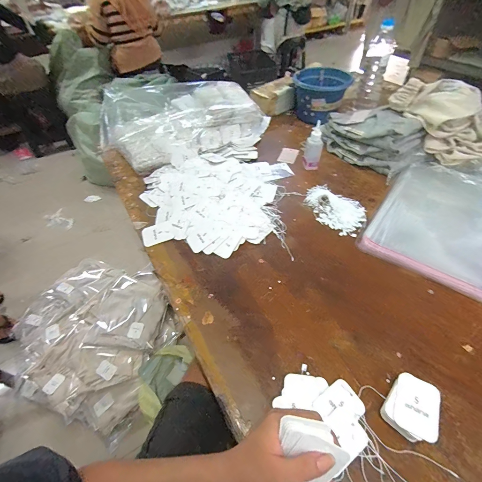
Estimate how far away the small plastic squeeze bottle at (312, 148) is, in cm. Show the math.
Edge pixels: (319, 121), (307, 170)
True size ≈ 13.7 cm
Apparent size = √((319 - 307)² + (170 - 121)²) = 50 px
Focal length ≈ 270 px
Distance from the camera = focal length · true size / apparent size = 270 · 13.7 / 50 = 74.0 cm
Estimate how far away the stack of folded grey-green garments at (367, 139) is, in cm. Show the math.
Edge pixels: (330, 115), (426, 156)
True size ≈ 29.9 cm
Apparent size = √((426 - 330)² + (156 - 115)²) = 104 px
Distance from the camera = focal length · true size / apparent size = 270 · 29.9 / 104 = 77.6 cm
